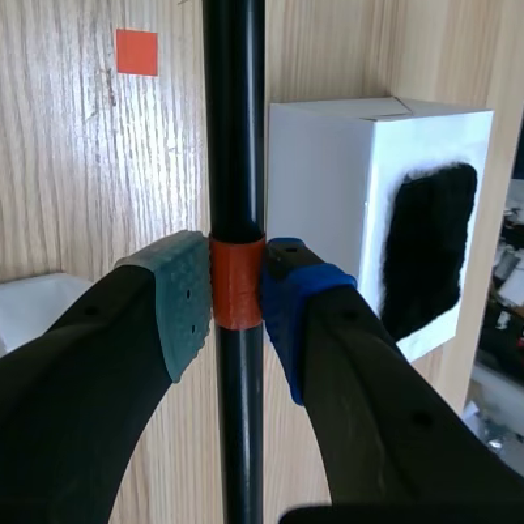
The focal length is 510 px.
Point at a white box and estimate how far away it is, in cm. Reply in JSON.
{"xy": [367, 190], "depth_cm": 24.2}
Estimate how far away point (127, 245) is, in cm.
25.4
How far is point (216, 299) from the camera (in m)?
0.114
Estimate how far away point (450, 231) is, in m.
0.289
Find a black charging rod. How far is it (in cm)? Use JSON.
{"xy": [234, 85], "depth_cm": 9.4}
